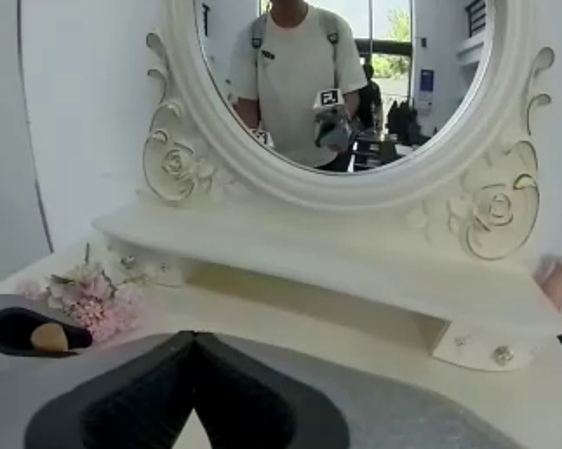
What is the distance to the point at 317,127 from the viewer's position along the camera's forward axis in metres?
0.399

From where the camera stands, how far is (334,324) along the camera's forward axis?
15.28 inches

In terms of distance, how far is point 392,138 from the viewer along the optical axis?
0.392 metres

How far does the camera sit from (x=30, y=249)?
596 mm

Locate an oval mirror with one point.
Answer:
(334, 30)

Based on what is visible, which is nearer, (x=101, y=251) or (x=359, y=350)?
(x=359, y=350)

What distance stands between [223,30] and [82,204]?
0.568m

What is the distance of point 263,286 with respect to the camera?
444 millimetres

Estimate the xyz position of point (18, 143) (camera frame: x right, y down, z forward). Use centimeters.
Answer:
(-74.1, -23.7, 48.8)

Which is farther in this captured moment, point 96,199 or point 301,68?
point 96,199

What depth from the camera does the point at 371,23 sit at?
335mm

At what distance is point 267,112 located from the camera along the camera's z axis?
399 millimetres

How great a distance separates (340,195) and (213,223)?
0.677 feet

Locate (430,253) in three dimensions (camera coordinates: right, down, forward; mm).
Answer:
(234, 45, 411)

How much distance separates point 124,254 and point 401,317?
1.535 ft

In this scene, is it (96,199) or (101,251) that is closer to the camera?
(101,251)

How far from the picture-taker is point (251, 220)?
450 millimetres

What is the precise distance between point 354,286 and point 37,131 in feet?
2.831
